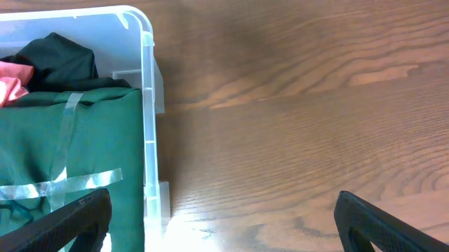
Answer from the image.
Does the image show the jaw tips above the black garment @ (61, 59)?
No.
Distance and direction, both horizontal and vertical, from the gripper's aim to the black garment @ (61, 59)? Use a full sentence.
The horizontal and vertical correction to target the black garment @ (61, 59) is 0.185 metres to the left and 0.032 metres up.
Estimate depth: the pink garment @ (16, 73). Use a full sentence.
From the viewpoint of this photo, the pink garment @ (16, 73) is 0.241 metres away.
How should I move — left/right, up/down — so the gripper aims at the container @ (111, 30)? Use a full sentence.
In the wrist camera view, aligning the jaws with the container @ (111, 30) takes a move of 0.125 metres to the left and 0.063 metres up.
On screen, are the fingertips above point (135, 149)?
No.
